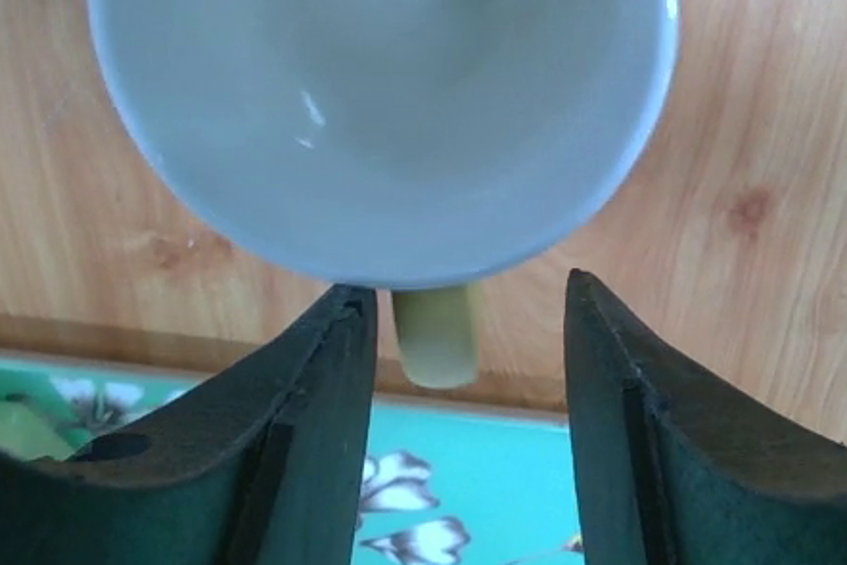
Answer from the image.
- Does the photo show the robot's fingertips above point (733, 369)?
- Yes.
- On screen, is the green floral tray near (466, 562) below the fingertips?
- Yes.
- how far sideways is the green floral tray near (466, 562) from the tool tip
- 3 millimeters left.
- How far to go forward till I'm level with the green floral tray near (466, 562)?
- About 6 millimeters.
